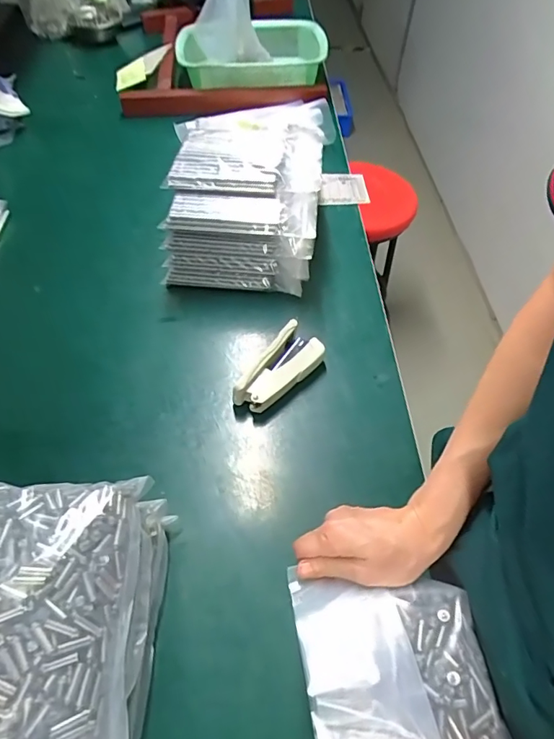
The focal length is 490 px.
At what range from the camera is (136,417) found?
538mm

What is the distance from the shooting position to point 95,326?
62.3 centimetres

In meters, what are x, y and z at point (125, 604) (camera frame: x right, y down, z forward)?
(-0.104, 0.161, 0.335)

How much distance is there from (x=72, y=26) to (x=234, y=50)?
49.7 cm

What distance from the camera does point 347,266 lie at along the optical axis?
2.246 feet

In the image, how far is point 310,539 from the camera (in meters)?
0.37

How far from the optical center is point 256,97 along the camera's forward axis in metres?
1.02

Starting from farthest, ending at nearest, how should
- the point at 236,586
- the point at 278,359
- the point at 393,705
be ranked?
the point at 278,359 → the point at 236,586 → the point at 393,705

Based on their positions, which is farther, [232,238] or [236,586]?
[232,238]

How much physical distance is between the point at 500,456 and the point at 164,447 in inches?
13.14

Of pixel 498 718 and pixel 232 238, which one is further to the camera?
pixel 232 238

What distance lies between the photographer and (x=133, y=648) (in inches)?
13.63

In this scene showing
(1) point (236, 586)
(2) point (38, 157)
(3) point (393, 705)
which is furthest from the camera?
(2) point (38, 157)

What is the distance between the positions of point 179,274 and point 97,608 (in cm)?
44.3

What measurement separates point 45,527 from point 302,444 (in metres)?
0.27

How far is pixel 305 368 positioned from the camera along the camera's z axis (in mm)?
559

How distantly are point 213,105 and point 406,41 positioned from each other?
1.34m

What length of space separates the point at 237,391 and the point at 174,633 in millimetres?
235

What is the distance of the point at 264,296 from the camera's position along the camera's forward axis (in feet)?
2.20

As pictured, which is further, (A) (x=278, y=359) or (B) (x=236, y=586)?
(A) (x=278, y=359)

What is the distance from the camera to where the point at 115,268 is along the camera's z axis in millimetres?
669

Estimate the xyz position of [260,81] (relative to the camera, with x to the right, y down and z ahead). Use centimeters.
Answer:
(-3.5, -59.1, 100.3)

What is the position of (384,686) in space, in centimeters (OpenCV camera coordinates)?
(6.7, 19.6, 30.1)
